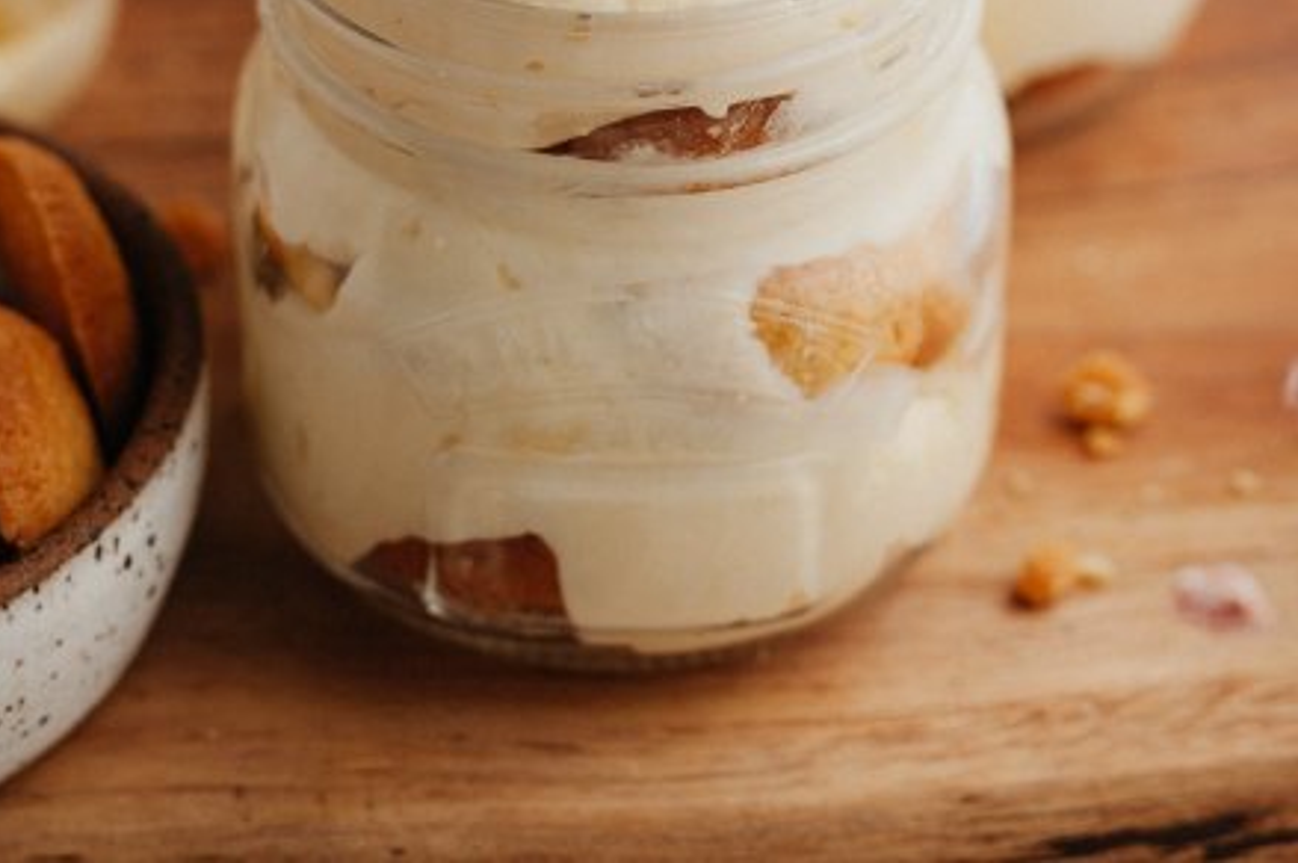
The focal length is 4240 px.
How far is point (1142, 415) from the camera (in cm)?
52.4
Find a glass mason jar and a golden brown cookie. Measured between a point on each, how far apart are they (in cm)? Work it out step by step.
Glass mason jar: at (619, 285), depth ≈ 45.0 cm
Golden brown cookie: at (63, 267), depth ≈ 47.7 cm
Gap across the image ≈ 6.3 cm
Depth gap = 47.7 − 45.0 = 2.7 cm
Straight-line distance = √(gap across the image² + depth gap²) = √(6.3² + 2.7²) = 6.9 cm
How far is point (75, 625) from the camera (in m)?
0.459
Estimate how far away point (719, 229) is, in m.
0.451
